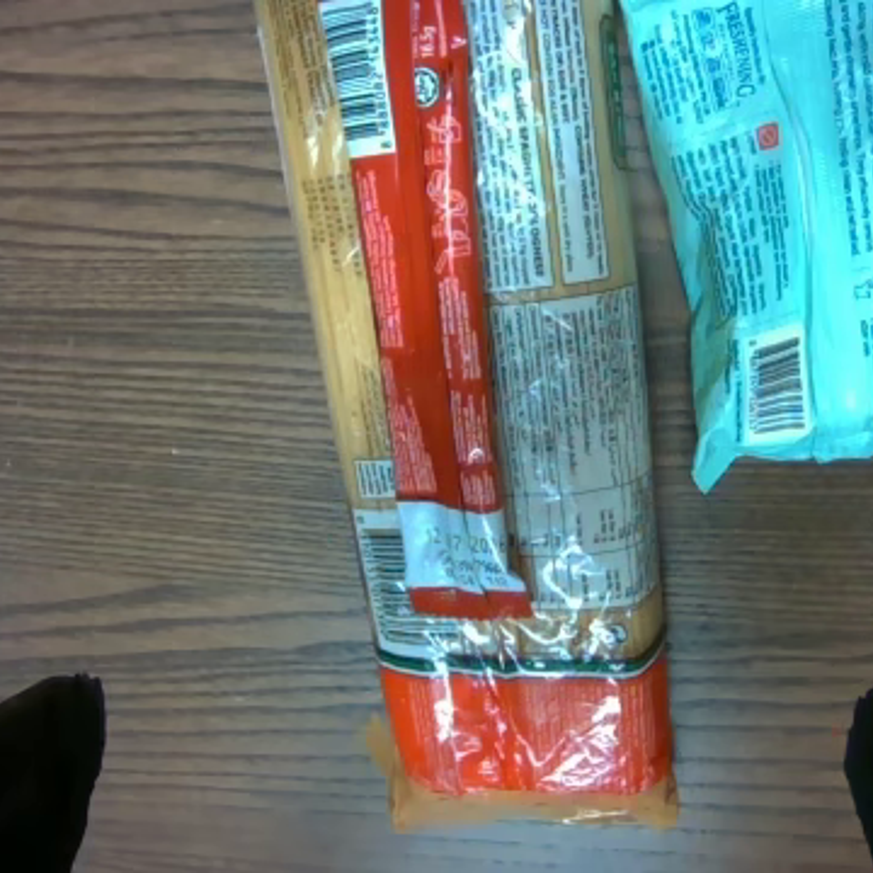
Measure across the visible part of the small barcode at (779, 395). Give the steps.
True span: about 2.7 cm
Edges: (779, 335), (779, 440)
Apparent span = 440 - 335 = 105 px
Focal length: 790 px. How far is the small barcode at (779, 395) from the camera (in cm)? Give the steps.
Depth = focal length * true span / apparent span = 790 * 2.7 / 105 = 20.3 cm
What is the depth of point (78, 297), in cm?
23.4
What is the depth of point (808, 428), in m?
0.19
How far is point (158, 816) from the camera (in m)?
0.29
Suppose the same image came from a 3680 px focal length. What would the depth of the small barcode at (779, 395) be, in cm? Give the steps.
Depth = focal length * true span / apparent span = 3680 * 2.7 / 105 = 94.6 cm
